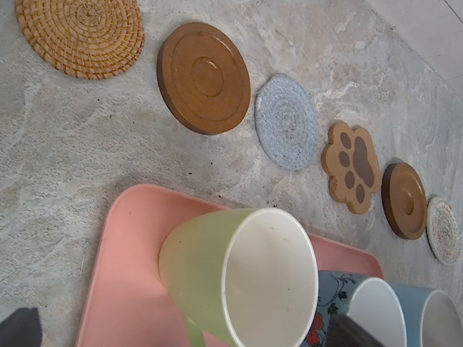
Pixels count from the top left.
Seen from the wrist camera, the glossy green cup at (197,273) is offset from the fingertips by 0.9 centimetres right.
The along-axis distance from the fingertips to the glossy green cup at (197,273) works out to 8.2 centimetres.
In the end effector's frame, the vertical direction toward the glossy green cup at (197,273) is down.
